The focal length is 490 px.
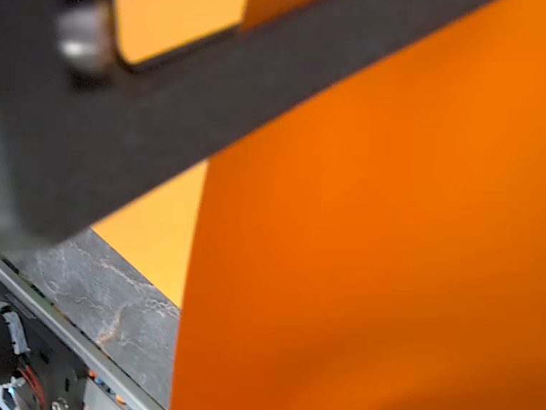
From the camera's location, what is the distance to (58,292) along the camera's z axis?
0.367 metres

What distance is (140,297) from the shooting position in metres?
0.310

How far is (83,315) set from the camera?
349 millimetres

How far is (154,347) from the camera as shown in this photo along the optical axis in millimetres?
303

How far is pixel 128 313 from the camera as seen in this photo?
318 millimetres

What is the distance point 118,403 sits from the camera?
1.097 feet

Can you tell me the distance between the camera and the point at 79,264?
0.348m
